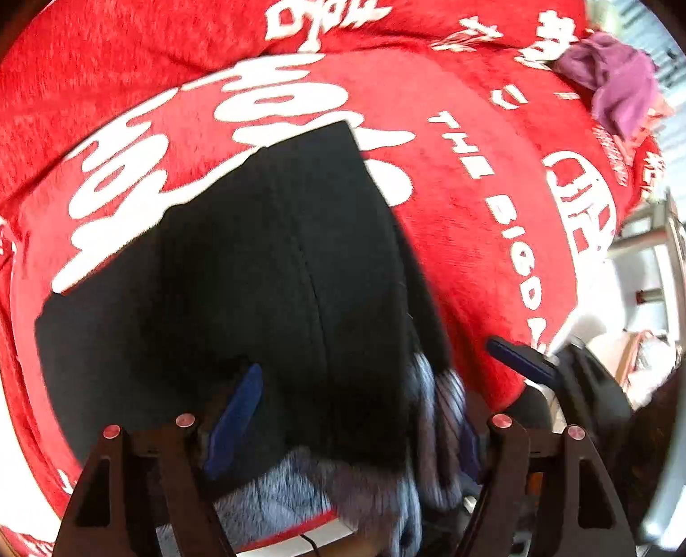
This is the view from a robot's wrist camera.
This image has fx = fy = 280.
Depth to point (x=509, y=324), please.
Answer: Close to 0.228 m.
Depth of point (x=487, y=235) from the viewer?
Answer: It's 0.239 m away.
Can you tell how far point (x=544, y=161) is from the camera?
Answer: It's 0.331 m away.
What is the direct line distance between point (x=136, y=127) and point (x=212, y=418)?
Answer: ~0.336 m
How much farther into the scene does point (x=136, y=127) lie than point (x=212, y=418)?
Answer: 0.151 m behind.
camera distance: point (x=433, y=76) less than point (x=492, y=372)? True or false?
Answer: false
